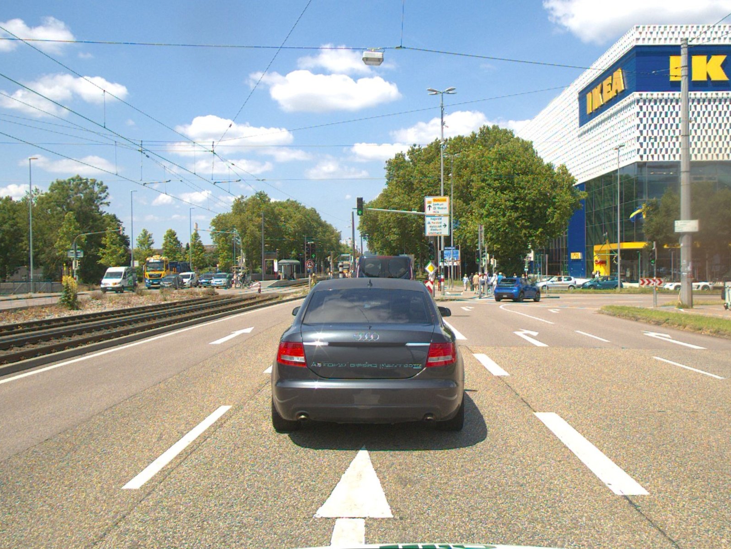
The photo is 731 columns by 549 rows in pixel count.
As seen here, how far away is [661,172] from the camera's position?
33625 millimetres

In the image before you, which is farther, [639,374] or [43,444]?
[639,374]

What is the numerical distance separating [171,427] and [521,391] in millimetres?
4421

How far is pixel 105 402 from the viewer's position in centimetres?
880

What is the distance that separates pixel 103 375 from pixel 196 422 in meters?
4.11

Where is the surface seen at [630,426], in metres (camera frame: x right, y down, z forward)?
(2.67, 1.46, 7.34)

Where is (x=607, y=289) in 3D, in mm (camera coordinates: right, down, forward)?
(21123, 1256, 63475)

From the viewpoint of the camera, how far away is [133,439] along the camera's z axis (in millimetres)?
6785

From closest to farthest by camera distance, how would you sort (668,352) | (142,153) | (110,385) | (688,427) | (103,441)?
(103,441)
(688,427)
(110,385)
(668,352)
(142,153)

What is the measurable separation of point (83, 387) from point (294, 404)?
4.97 meters

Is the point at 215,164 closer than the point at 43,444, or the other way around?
the point at 43,444

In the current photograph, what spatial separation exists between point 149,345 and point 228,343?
1607 mm

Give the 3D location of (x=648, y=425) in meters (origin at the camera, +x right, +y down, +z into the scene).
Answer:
(2.87, 1.46, 7.37)

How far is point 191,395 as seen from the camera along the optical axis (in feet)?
30.2

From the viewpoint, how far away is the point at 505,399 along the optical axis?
8864 millimetres

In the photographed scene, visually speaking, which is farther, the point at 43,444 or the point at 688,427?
the point at 688,427

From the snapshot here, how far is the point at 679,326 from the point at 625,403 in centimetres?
1429

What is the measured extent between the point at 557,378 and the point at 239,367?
497 centimetres

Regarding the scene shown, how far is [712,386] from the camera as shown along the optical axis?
9.93 metres

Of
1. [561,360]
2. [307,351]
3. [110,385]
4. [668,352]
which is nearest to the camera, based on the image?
[307,351]

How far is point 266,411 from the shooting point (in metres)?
8.13

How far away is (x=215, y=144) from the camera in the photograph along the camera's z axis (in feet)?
110

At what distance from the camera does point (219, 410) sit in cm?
823
